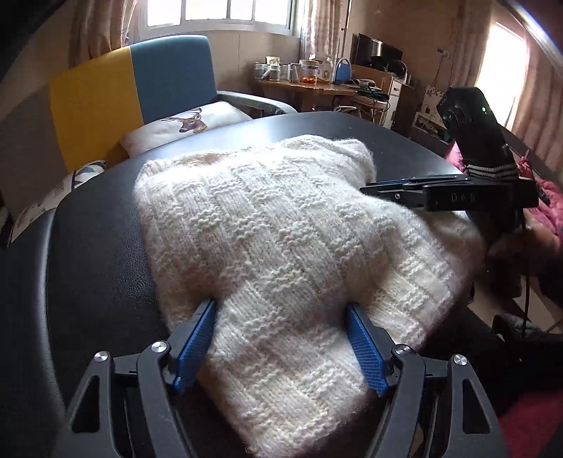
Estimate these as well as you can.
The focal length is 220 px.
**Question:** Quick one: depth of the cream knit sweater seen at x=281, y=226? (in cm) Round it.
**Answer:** 12cm

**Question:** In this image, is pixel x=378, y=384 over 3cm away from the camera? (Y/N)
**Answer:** Y

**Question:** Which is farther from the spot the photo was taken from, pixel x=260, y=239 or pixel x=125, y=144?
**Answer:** Pixel x=125, y=144

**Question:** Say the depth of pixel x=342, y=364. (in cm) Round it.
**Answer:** 9cm

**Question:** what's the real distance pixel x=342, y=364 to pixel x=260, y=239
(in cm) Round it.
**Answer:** 8cm

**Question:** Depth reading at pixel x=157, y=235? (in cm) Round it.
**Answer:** 12cm

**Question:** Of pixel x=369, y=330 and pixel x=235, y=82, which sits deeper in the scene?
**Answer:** Pixel x=235, y=82

